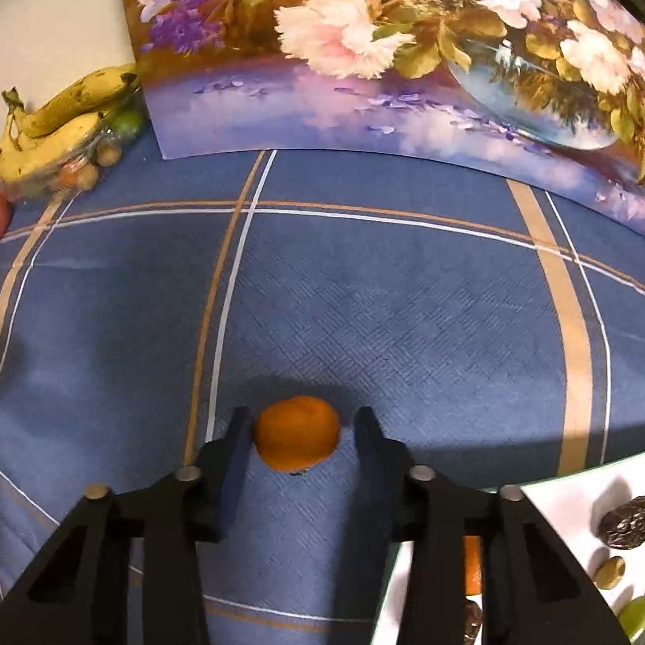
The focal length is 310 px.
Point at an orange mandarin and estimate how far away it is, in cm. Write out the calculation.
Position in the image: (297, 431)
Opposite edges: (256, 450), (338, 416)
Size in the image = sqrt((338 - 256)^2 + (450 - 416)^2) = 89 px
Real size: about 3.4 cm
Depth = focal length * real size / size in the image = 310 * 3.4 / 89 = 11.8 cm
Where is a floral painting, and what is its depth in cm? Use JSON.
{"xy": [402, 79], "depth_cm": 14.5}
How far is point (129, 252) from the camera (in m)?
0.179
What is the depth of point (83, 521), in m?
0.052
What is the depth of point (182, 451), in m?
0.135
